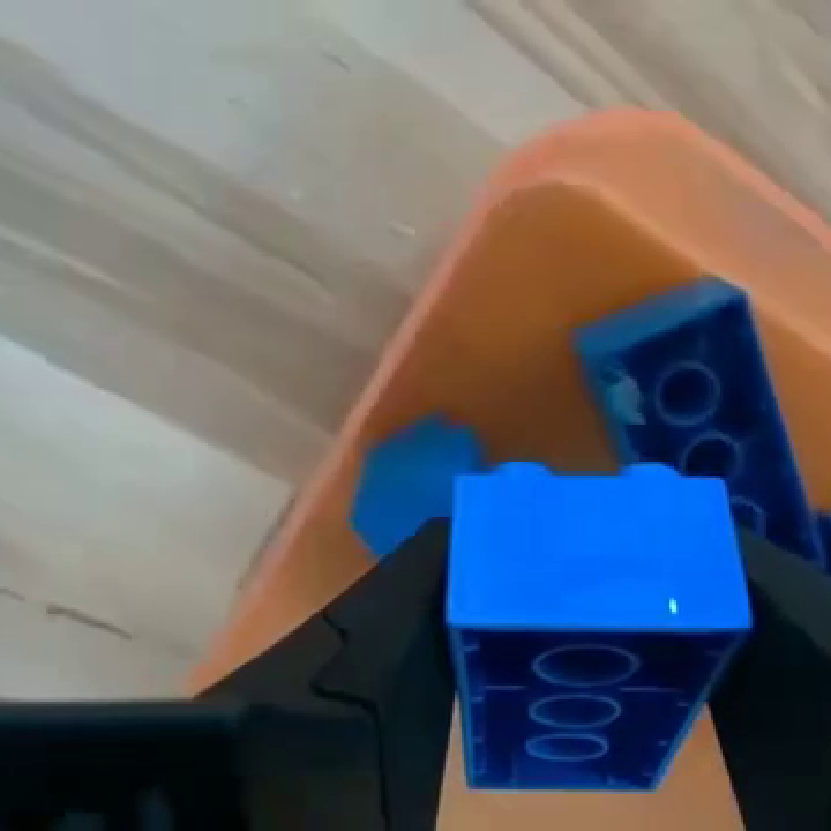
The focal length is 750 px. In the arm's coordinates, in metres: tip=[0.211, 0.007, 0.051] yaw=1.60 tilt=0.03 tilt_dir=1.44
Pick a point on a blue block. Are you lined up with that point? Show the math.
Blue block: at (599, 608)
Spot straight below the gripper: (576, 544)
Error right in the picture ≈ -0.002 m
Error up in the picture ≈ 0.012 m, after correcting for the viewing angle (in raw pixels, the point is below the landing spot)
Picture right, in the arm's axes = (cos(yaw), sin(yaw)) = (cos(1.60), sin(1.60)) = (-0.029, 1.000)
Picture up, in the arm's axes = (-sin(yaw), cos(yaw)) = (-1.000, -0.029)
Move = error right × picture right + error up × picture up = -0.002 × (-0.029, 1.000) + 0.012 × (-1.000, -0.029) = (-0.012, -0.002) m
Goal = tip + move = (0.211, 0.007) + (-0.012, -0.002) = (0.199, 0.005) m
Distance to move = √((-0.012)² + (-0.002)²) = 0.012 m
Lined up (within 0.02 m)? 0.012 < 0.02, so yes
